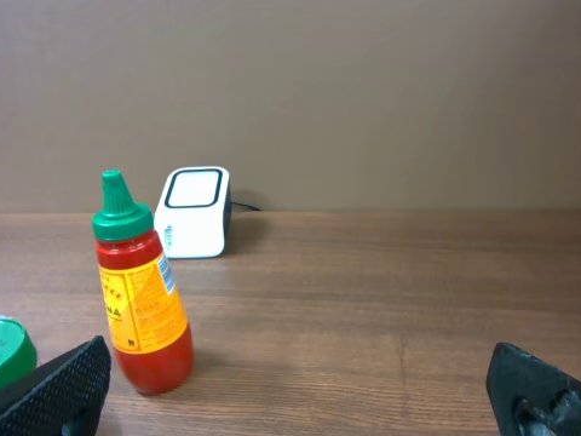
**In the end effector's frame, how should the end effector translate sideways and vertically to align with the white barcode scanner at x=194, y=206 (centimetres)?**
The in-plane displacement from the gripper axis to the white barcode scanner at x=194, y=206 amounts to 14.0 centimetres left and 13.0 centimetres down.

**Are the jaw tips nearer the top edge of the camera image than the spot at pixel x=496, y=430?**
Yes.

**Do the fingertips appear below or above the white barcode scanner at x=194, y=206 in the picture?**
In the picture, the fingertips are below the white barcode scanner at x=194, y=206.

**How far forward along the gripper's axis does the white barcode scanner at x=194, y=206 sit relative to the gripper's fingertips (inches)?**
About 15.8 inches.

